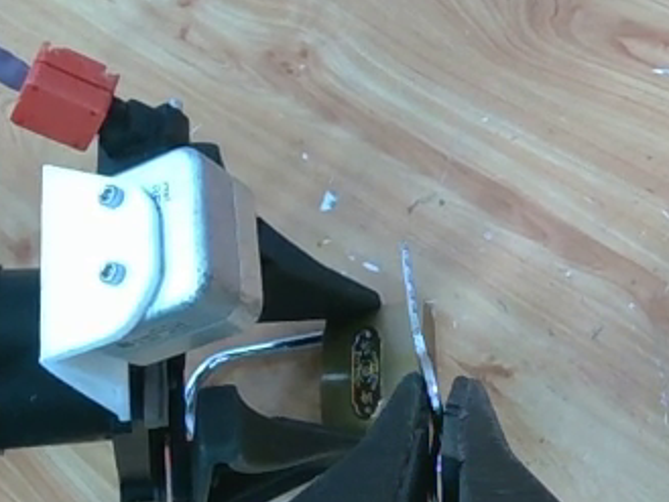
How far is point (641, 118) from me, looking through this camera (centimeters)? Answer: I'd say 35.8 centimeters.
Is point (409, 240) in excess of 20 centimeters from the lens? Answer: yep
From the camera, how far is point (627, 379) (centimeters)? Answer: 32.1 centimeters from the camera.
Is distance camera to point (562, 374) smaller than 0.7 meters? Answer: yep
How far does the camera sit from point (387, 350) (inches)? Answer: The camera is 14.6 inches from point (387, 350).
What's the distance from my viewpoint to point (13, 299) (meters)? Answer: I'd say 0.273 meters.
